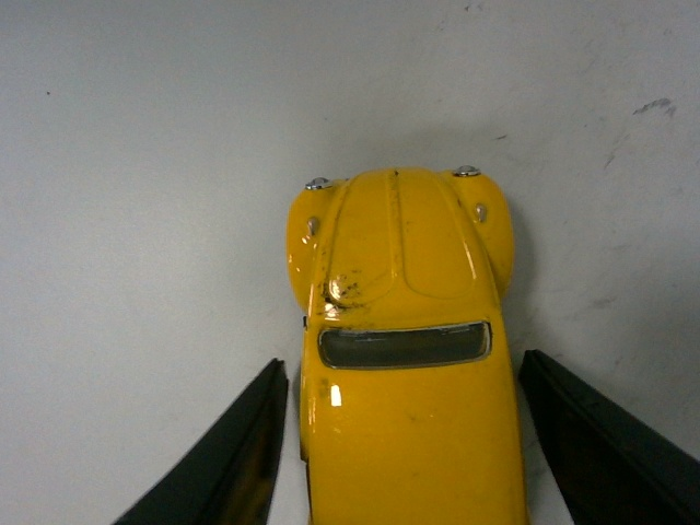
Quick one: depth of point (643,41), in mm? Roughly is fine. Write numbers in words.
one hundred five millimetres

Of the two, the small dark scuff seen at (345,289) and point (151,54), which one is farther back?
point (151,54)

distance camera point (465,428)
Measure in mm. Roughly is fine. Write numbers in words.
seventy-eight millimetres

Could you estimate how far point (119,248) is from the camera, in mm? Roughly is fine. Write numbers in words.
one hundred fifteen millimetres

